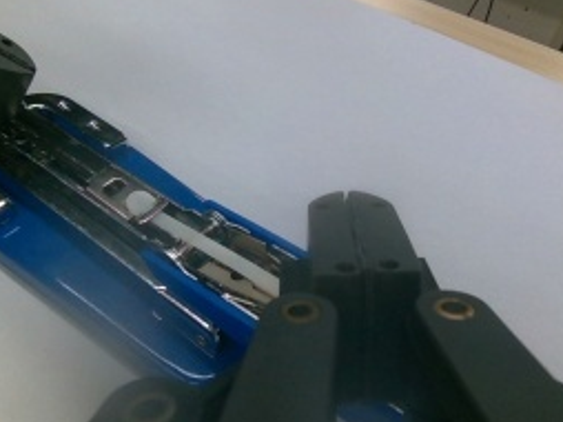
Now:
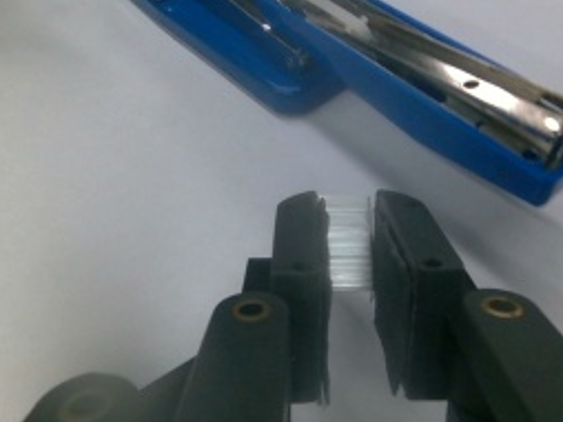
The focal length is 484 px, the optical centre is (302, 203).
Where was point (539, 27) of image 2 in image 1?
[453, 243]
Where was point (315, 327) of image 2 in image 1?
on the gripper
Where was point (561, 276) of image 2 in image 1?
out of view
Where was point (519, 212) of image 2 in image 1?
out of view
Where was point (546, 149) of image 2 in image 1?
out of view
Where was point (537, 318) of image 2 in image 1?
on the gripper
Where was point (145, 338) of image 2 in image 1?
out of view
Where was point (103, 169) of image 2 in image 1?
out of view
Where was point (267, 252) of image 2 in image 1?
out of view
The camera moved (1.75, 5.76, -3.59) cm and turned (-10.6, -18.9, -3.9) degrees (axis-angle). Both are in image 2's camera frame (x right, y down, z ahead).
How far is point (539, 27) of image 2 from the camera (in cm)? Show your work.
In image 1: (453, 243)
Lens distortion: small
With the camera's turn undone = (453, 243) rotated by (10.6, 18.9, 3.9) degrees = (656, 170)
Parallax in y = 170 - 27 = 143 px
Pixels from centre = 170 - 203 = -33 px
Depth = (focal length * move down - pixels from centre * move ahead) / parallax = (484 * 5.76 - (-33) * (-3.59)) / 143 = (2787.84 - 118.47) / 143 = 2669.37 / 143 = 18.7 cm
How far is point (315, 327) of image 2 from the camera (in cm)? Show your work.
In image 1: it moves with the camera, so can't triangulate
Depth by eye ≈ 7.5 cm
